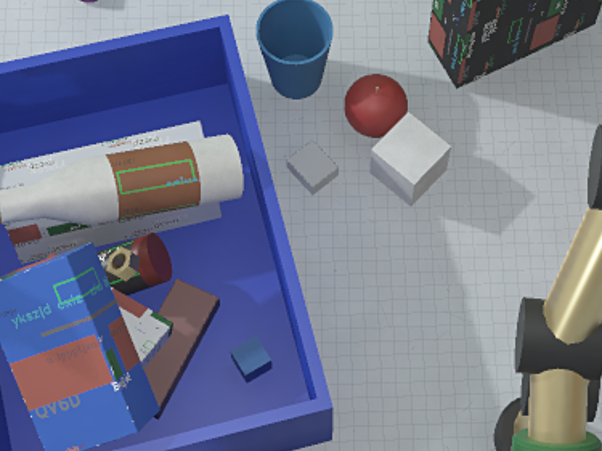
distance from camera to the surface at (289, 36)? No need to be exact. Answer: Roughly 148cm from the viewpoint.
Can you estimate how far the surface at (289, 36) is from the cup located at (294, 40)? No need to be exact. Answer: Close to 1cm.
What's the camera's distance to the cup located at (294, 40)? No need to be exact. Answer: Its depth is about 148cm.
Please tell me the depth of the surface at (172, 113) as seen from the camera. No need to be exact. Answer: It's roughly 148cm from the lens.
